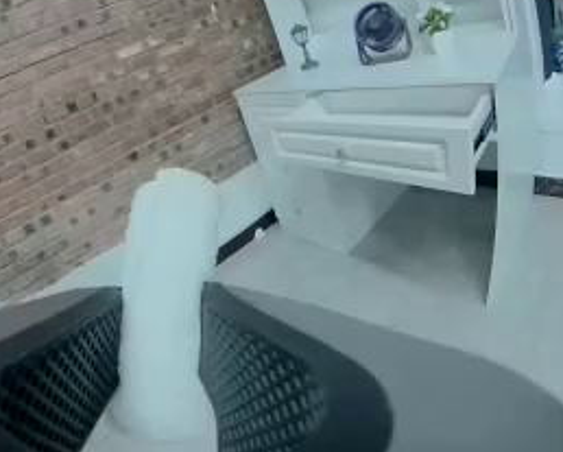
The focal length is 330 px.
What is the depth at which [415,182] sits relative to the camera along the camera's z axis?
75.7cm

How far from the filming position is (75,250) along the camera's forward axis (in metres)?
1.189

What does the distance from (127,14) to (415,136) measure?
44.88 inches

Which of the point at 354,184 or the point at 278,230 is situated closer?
the point at 354,184

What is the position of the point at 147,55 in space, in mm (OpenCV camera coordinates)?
(-524, -690, 1143)

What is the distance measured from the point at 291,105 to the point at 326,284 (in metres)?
0.721

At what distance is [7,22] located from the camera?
2.373ft

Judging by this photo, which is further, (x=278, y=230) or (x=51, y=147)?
(x=278, y=230)

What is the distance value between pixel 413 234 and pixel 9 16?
184.1 centimetres

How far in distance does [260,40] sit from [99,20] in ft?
2.770

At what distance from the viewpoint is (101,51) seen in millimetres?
1004

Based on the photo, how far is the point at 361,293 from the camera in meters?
1.343

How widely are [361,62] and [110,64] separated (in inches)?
37.42

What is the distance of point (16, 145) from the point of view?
899 millimetres

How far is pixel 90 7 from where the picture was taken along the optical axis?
913 millimetres

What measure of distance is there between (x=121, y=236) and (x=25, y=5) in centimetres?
103.2

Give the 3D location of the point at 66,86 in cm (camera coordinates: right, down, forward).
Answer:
(-77.9, -49.6, 95.8)

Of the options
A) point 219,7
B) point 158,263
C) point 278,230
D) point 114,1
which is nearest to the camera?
point 158,263

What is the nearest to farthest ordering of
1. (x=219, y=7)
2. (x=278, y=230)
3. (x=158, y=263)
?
(x=158, y=263), (x=219, y=7), (x=278, y=230)

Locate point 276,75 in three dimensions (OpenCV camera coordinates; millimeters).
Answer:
(3, -655, 1384)

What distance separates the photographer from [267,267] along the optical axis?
1589 mm

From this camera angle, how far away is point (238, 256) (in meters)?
1.697
